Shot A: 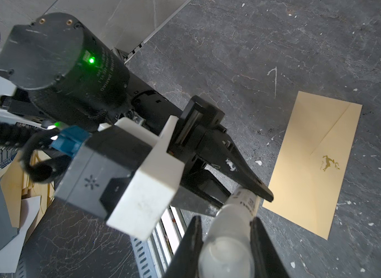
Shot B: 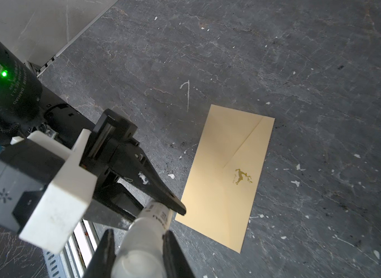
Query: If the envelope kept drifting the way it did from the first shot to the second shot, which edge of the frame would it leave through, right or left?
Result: Left
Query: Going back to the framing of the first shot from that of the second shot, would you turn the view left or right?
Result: Left
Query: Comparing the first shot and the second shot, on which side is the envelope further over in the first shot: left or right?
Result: Right
